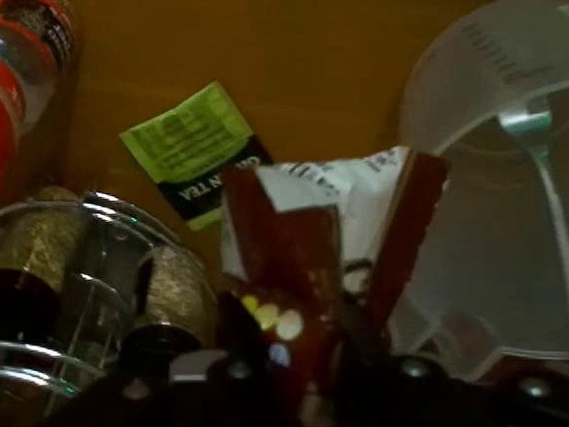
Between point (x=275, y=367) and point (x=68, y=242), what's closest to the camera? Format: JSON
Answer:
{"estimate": "point (x=275, y=367)"}
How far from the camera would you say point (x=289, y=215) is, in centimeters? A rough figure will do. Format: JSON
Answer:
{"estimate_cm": 15}
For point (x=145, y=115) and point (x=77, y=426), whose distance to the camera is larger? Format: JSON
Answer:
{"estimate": "point (x=145, y=115)"}
